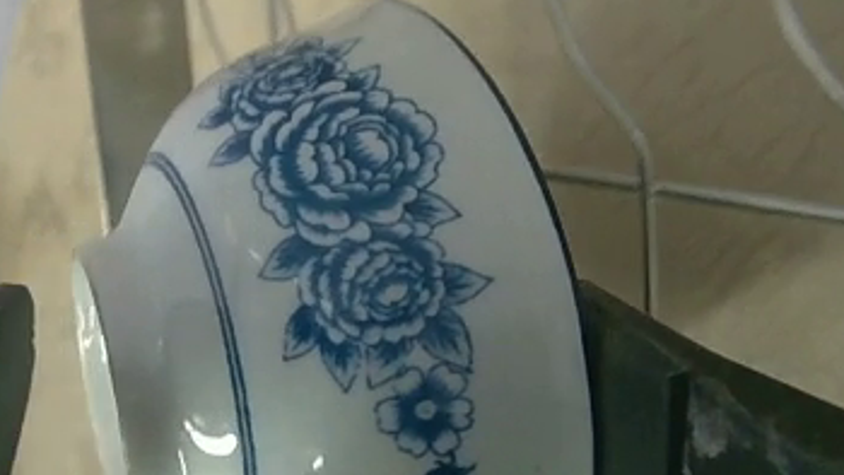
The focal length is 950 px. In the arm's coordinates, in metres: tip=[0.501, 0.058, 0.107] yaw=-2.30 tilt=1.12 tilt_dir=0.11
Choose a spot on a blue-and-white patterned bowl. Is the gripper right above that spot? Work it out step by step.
Blue-and-white patterned bowl: pixel (326, 300)
Going straight down, the gripper lands at: (290, 303)
Error right in the image ≈ 0.029 m
Error up in the image ≈ 0.013 m
Image right, in the arm's axes = (cos(yaw), sin(yaw)) = (cos(-2.30), sin(-2.30)) = (-0.666, -0.746)
Image up, in the arm's axes = (-sin(yaw), cos(yaw)) = (0.746, -0.666)
Move = error right × image right + error up × image up = 0.029 × (-0.666, -0.746) + 0.013 × (0.746, -0.666) = (-0.010, -0.030) m
Goal = tip + move = (0.501, 0.058) + (-0.010, -0.030) = (0.491, 0.028) m
Distance to move = √((-0.010)² + (-0.030)²) = 0.032 m
Lined up (within 0.02 m)? 0.032 ≥ 0.02, so no
